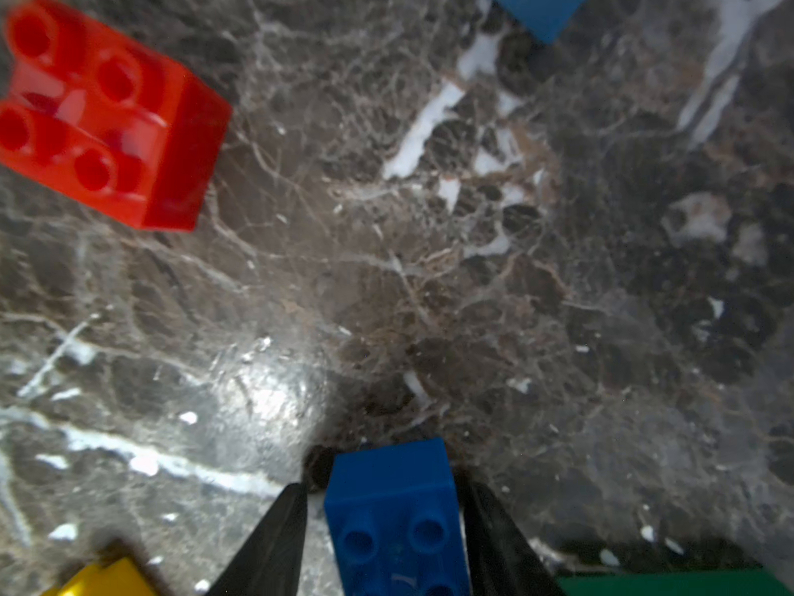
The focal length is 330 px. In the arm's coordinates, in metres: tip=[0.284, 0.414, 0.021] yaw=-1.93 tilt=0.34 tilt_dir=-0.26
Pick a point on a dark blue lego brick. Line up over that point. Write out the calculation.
Dark blue lego brick: pixel (392, 515)
Where the gripper would land: (384, 497)
Offset right in the picture ≈ 0.003 m
Offset up in the picture ≈ 0.007 m (as if seen from straight overhead; perspective puts the point's pixel below the landing spot)
Picture right, in the arm's axes = (cos(yaw), sin(yaw)) = (cos(-1.93), sin(-1.93)) = (-0.352, -0.936)
Picture up, in the arm's axes = (-sin(yaw), cos(yaw)) = (0.936, -0.352)
Move = offset right × picture right + offset up × picture up = 0.003 × (-0.352, -0.936) + 0.007 × (0.936, -0.352) = (0.005, -0.005) m
New position = tip + move = (0.284, 0.414) + (0.005, -0.005) = (0.289, 0.409) m
Length of the move = √(0.005² + (-0.005)²) = 0.007 m
Lined up before the move (within 0.02 m)? 0.007 < 0.02, so yes
